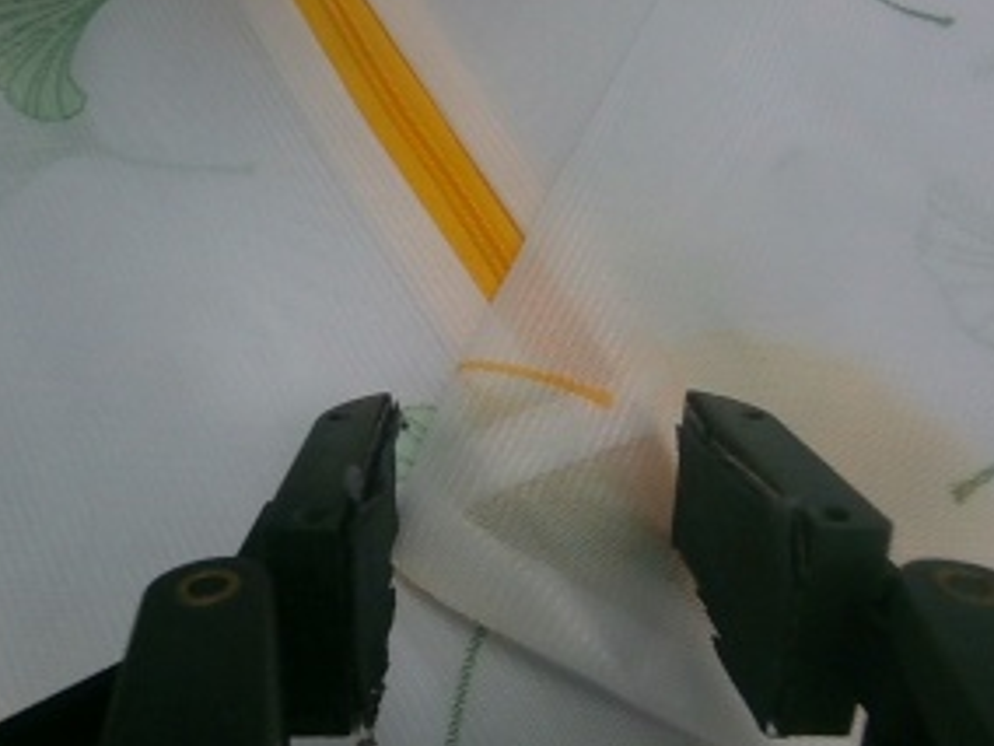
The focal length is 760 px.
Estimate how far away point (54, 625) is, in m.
0.106
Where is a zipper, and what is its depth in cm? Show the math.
Pixel: (411, 141)
Opposite edges: (386, 149), (442, 112)
Apparent span = √((442 - 386)² + (149 - 112)²) = 67 px
Real span ≈ 1.3 cm
Distance = focal length × real span / apparent span = 760 × 1.3 / 67 = 14.7 cm
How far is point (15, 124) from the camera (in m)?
0.135
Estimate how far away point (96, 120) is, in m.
0.136
